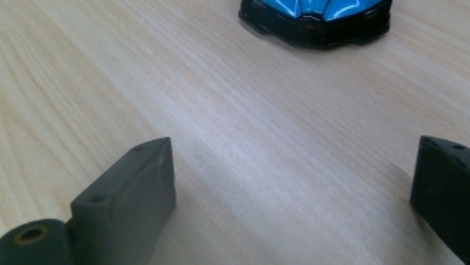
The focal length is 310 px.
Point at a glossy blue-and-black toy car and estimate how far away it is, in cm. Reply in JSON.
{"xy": [318, 3], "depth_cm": 12.5}
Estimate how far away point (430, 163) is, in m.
0.080
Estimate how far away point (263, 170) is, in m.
0.110
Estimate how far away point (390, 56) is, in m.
0.133
